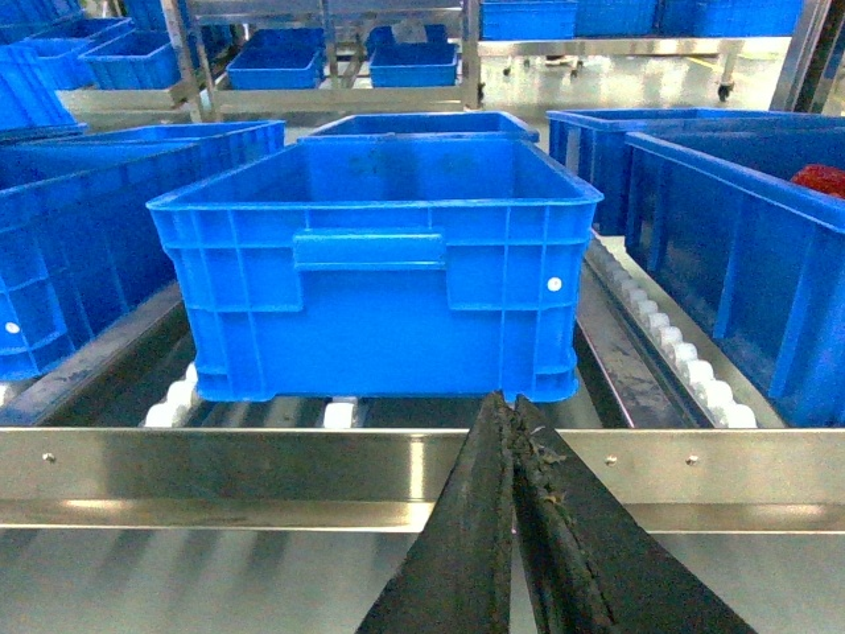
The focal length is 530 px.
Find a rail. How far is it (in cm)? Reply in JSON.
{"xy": [239, 477], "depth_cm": 37.3}
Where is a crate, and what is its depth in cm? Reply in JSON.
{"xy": [371, 278], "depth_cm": 36.3}
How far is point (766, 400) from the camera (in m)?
0.42
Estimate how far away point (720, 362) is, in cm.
50.7
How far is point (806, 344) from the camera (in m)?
0.37
